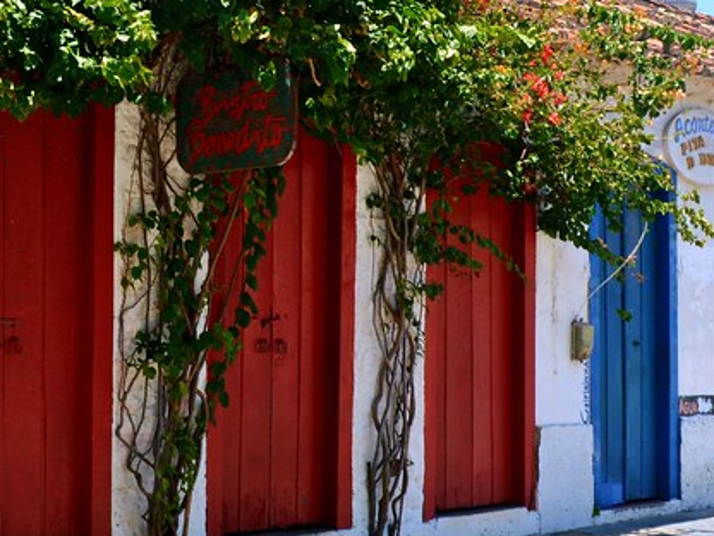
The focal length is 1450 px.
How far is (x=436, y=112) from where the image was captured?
867 centimetres

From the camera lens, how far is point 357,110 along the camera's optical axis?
27.7 feet

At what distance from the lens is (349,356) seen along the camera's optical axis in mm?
8999

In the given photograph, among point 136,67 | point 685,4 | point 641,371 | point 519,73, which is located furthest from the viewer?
point 685,4

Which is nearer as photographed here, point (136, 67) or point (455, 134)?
point (136, 67)

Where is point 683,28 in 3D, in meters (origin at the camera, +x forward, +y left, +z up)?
(13.57, -2.98, 2.21)

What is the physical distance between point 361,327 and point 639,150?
2.46m

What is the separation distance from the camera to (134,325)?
25.8 ft

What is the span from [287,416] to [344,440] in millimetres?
403

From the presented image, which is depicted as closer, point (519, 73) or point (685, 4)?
point (519, 73)

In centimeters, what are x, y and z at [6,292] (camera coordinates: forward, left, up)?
(739, 181, -13)

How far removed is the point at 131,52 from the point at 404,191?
9.86ft

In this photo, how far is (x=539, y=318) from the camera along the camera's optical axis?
10.5 meters

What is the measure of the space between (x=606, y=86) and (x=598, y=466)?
2952mm

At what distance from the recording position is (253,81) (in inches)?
295

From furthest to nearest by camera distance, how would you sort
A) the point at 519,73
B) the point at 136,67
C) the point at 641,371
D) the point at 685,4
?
the point at 685,4 > the point at 641,371 > the point at 519,73 > the point at 136,67

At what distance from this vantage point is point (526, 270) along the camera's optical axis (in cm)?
1039

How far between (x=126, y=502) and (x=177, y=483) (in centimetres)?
30

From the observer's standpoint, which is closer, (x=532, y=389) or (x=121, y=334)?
(x=121, y=334)

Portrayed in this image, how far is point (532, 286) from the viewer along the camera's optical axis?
10.5 m

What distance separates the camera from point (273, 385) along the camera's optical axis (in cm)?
870

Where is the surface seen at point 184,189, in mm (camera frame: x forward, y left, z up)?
(8011, 958, 433)

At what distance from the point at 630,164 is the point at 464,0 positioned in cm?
190
